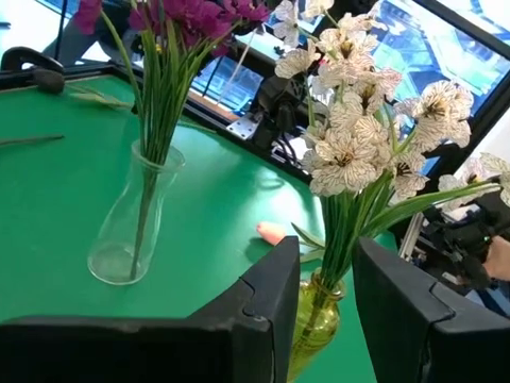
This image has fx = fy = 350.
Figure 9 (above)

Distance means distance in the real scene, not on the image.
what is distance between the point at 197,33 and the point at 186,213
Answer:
30.2 cm
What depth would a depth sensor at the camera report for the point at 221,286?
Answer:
43.2 cm
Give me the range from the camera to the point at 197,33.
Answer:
26.8 cm
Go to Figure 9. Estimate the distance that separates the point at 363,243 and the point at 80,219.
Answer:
40.4 cm
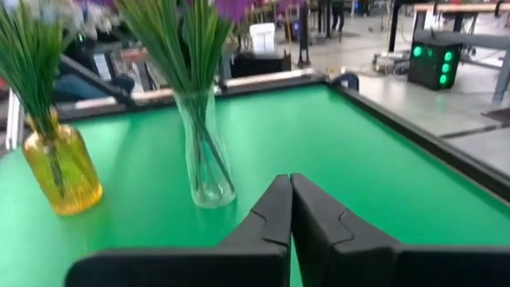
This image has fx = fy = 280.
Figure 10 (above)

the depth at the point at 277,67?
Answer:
265.2 cm
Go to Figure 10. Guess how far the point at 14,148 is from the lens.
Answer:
55.7 cm
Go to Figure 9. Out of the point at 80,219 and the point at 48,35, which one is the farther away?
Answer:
the point at 48,35
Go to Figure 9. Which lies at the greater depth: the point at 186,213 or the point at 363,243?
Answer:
the point at 186,213
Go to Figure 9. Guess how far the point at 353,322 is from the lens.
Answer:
48.6 cm
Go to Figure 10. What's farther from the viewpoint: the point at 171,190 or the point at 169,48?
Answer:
the point at 171,190
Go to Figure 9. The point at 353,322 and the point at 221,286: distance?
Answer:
20.4 cm
